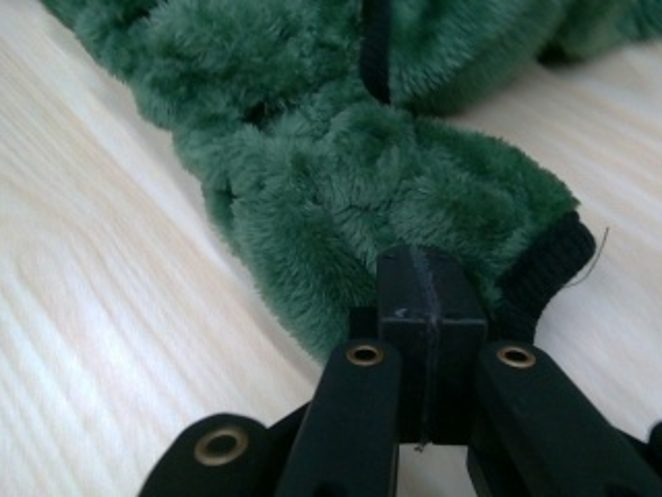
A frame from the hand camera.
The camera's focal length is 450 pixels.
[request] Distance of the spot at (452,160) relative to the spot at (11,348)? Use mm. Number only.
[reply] 120
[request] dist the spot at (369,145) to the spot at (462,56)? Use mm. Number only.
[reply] 46
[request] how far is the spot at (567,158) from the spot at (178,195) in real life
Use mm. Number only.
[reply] 114
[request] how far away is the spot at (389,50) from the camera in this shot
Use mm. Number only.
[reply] 123
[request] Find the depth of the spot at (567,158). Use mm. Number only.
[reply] 126
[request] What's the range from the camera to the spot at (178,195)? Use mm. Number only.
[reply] 136
